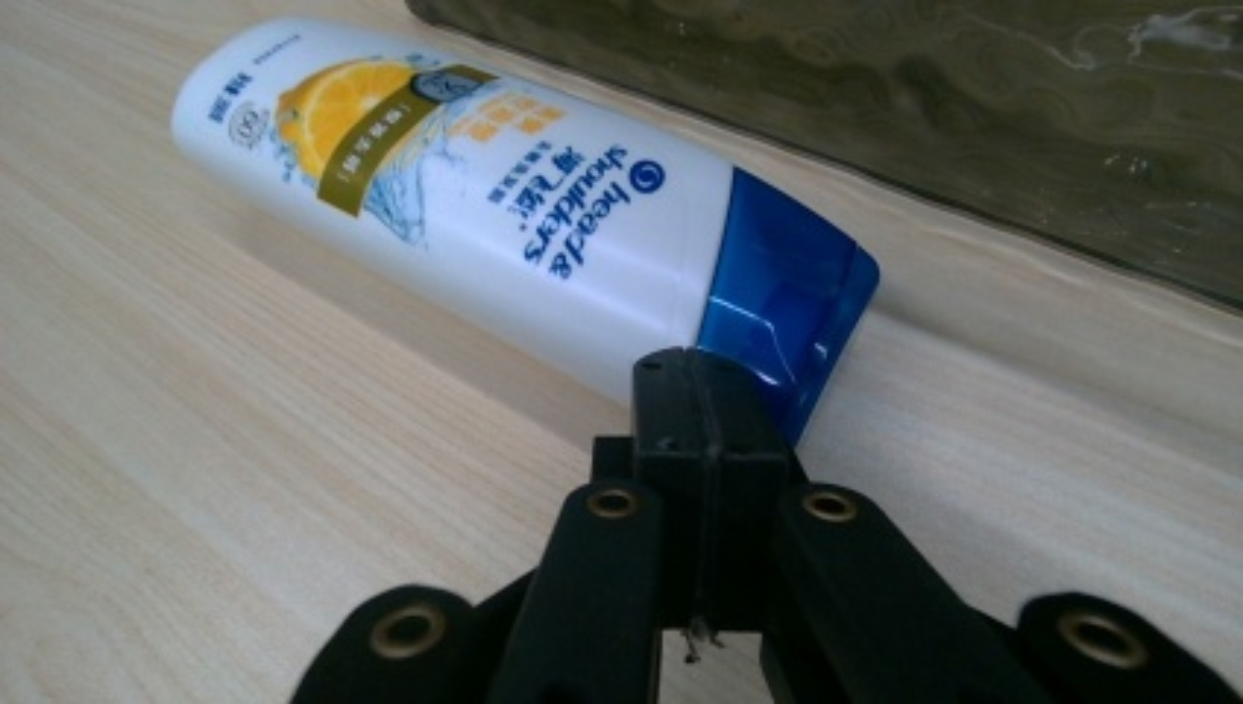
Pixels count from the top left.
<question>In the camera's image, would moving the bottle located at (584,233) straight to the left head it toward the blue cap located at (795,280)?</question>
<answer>No</answer>
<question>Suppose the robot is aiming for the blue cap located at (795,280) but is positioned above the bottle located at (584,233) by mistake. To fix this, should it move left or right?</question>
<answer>Right</answer>
